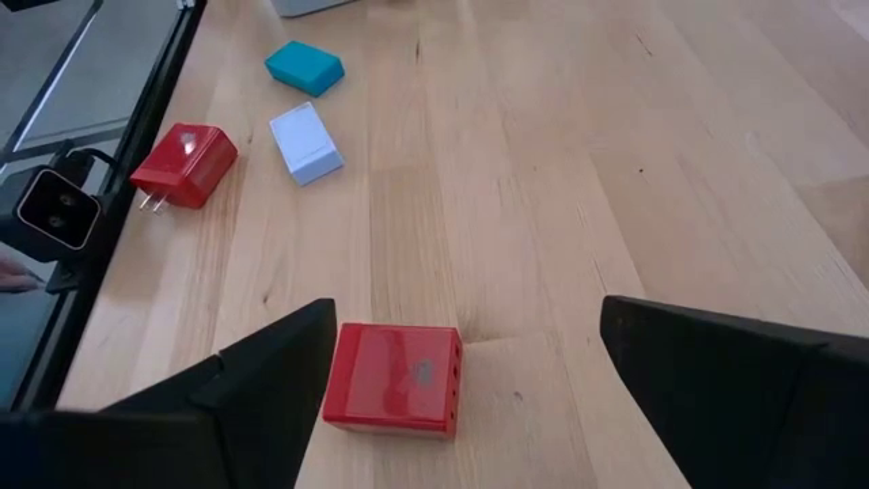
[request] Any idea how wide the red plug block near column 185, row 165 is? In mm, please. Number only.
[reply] 68
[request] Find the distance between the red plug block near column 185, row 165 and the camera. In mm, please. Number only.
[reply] 299
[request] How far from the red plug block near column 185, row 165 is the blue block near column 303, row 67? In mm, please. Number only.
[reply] 125
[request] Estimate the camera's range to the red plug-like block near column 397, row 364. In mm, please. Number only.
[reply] 194
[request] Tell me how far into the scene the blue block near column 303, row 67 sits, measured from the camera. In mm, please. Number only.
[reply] 358
